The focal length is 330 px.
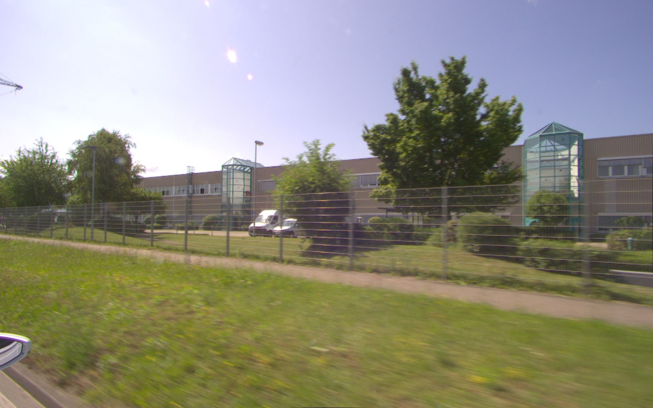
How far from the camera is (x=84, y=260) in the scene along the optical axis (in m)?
9.59

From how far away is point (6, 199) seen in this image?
3386cm

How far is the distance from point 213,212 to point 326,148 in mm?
4746

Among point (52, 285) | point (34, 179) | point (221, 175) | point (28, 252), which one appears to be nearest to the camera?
point (52, 285)

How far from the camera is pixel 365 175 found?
46.7 m

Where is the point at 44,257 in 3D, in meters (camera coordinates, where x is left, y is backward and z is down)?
(9.22, -10.89, 1.48)

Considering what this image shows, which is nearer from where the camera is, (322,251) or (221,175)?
(322,251)

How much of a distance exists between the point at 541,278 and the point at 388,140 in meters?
9.81

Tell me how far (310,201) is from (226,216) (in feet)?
9.96

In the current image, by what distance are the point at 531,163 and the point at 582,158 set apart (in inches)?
346

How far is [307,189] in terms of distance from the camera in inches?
460

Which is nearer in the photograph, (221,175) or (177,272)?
(177,272)

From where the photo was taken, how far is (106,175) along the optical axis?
2885 centimetres

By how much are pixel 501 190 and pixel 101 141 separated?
31420mm

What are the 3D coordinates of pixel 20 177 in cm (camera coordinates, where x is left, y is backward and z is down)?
(2715, -2959, -281)

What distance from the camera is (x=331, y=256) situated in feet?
35.1

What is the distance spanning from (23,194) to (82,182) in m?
4.22

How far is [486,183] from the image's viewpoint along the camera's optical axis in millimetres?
18898

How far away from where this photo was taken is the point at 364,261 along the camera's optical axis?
30.9 feet

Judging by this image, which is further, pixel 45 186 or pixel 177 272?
pixel 45 186

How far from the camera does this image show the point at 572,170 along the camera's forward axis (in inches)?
1502

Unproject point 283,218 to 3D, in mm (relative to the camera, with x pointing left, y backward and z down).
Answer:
(1357, -10372, 253)

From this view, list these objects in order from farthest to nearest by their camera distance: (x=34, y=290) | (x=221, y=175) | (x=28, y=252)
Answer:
1. (x=221, y=175)
2. (x=28, y=252)
3. (x=34, y=290)
